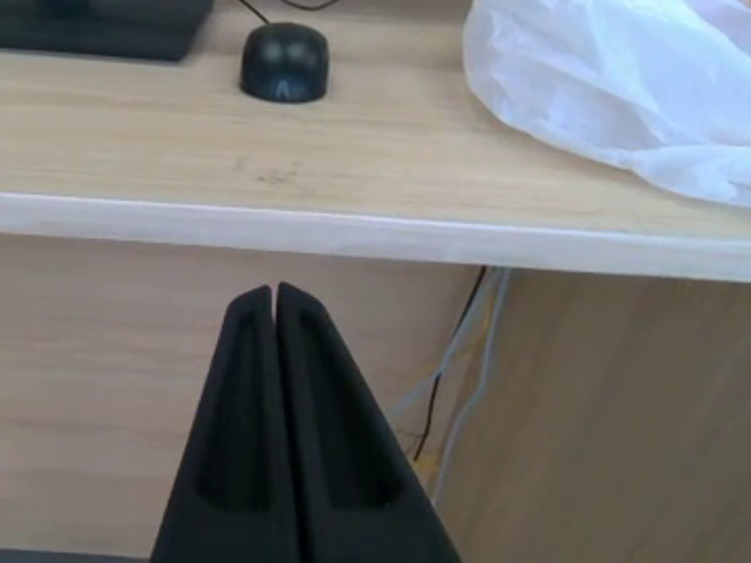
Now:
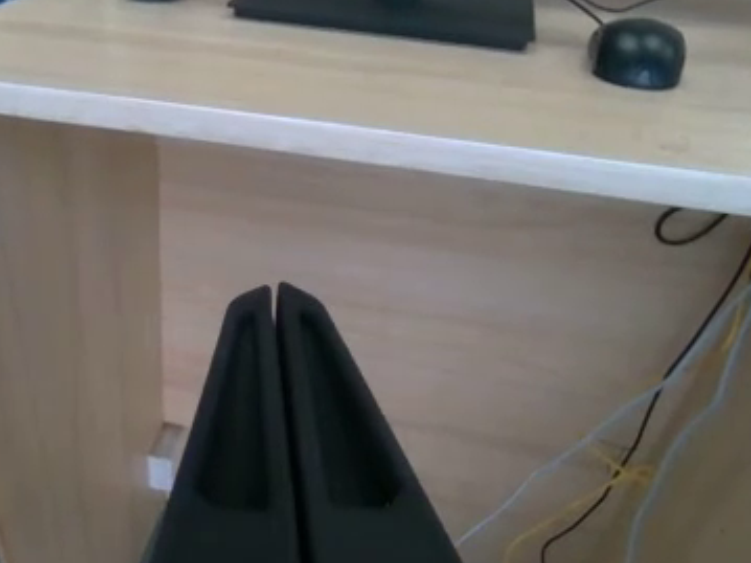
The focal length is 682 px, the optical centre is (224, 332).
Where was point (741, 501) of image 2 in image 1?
[508, 482]
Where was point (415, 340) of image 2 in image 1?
[201, 353]
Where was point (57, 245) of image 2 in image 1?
out of view
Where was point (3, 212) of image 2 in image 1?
out of view
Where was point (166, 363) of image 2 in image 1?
out of view
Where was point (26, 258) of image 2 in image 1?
out of view
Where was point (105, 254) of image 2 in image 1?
out of view
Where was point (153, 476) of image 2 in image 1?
out of view
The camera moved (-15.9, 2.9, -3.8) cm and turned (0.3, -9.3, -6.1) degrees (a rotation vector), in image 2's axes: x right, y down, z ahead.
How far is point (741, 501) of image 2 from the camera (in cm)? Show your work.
Match in image 1: (508, 482)
Lens distortion: too large to triangulate
Depth by eye ≈ 79.5 cm
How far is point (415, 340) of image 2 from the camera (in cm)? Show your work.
Match in image 1: (201, 353)
Lens distortion: small
Corrected for the turn = (201, 353) rotated by (-0.3, 9.3, 6.1) degrees = (310, 360)
Shift in x = 310 − 415 = -105 px
Pixels from centre = 310 − 224 = 86 px
Depth = (focal length × move right − pixels from centre × move ahead) ÷ shift = (682 × (-15.9) − 86 × (-3.8)) ÷ (-105) = (-10843.8 − (-326.8)) ÷ (-105) = -10517 ÷ (-105) = 100.2 cm
